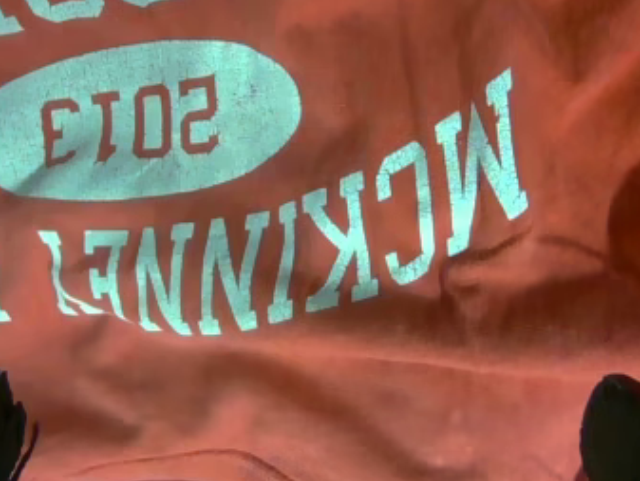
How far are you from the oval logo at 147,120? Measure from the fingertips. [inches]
6.2 in.

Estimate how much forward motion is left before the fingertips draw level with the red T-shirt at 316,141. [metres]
0.128 m.

